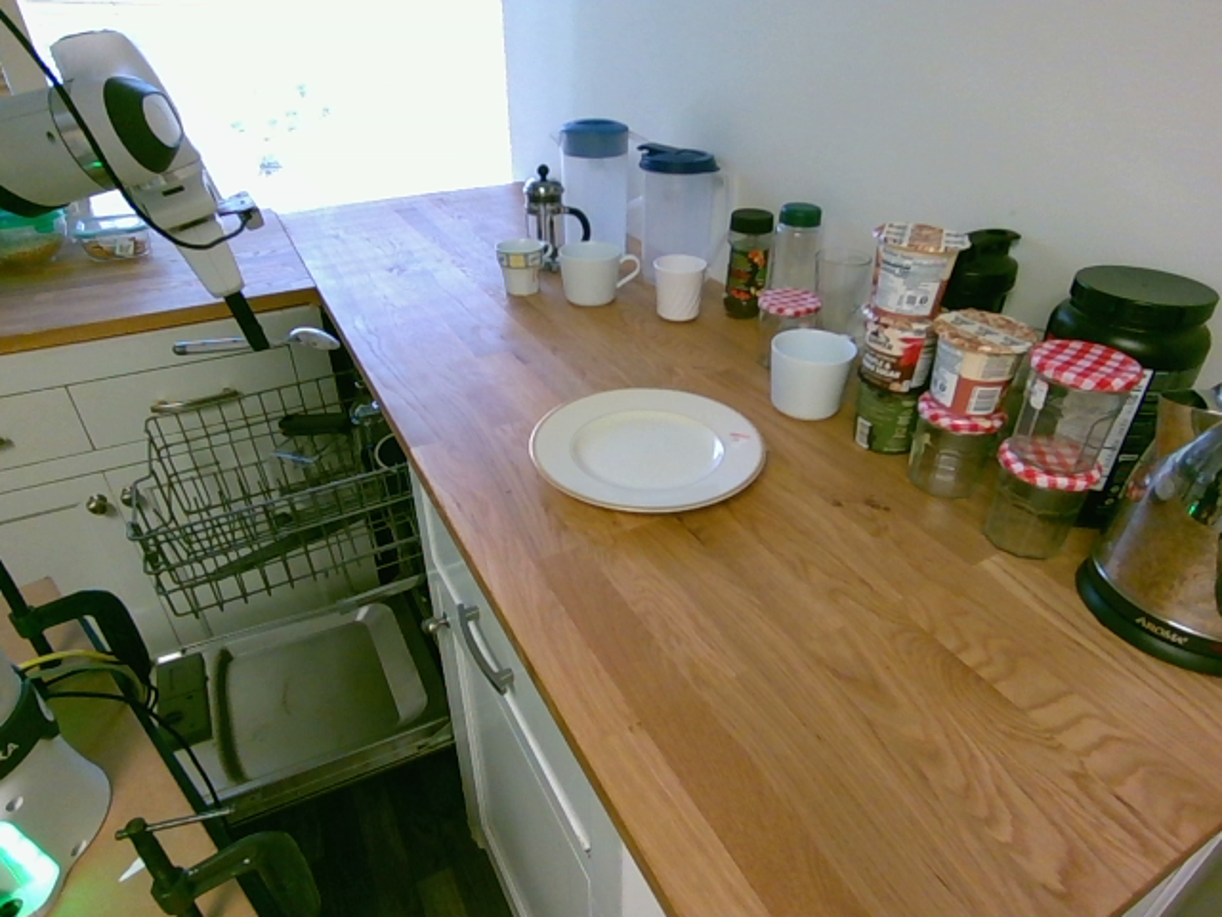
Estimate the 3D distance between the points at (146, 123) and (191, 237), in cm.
11.9
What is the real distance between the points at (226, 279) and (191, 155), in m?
0.139
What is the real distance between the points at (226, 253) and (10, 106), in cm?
20.6
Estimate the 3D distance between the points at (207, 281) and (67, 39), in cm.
24.6
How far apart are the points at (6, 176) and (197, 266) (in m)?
0.167
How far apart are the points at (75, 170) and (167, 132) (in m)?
0.090
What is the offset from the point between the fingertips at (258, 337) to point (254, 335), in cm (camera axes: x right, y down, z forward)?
0.2, 0.0, -1.4
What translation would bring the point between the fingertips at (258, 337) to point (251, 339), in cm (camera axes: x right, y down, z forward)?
-0.3, 0.5, -1.3
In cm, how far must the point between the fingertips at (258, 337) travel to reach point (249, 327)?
2.4
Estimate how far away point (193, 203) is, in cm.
77.3
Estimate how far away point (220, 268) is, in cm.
79.9
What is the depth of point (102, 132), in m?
0.673
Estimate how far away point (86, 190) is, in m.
0.711
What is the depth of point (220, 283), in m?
0.804
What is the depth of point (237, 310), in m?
0.900
